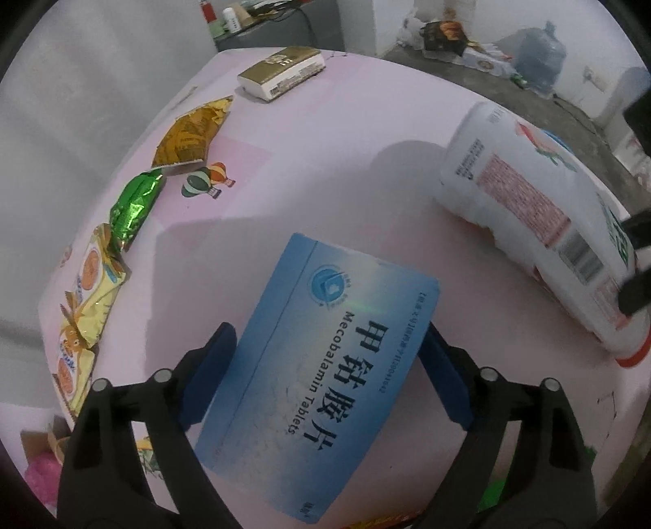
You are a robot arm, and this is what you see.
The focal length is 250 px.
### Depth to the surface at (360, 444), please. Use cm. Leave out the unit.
7.8

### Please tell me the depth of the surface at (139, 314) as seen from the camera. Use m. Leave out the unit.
0.146

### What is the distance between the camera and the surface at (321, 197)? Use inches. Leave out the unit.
5.9

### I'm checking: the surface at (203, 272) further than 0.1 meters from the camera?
yes

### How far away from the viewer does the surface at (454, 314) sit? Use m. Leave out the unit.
0.116

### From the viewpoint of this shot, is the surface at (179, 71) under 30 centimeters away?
no

